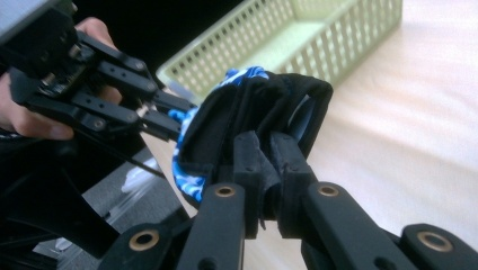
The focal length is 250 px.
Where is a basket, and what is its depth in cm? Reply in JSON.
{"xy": [309, 37], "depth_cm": 23.7}
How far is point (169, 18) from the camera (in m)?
1.042
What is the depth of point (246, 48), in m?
0.430
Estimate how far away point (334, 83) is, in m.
0.291
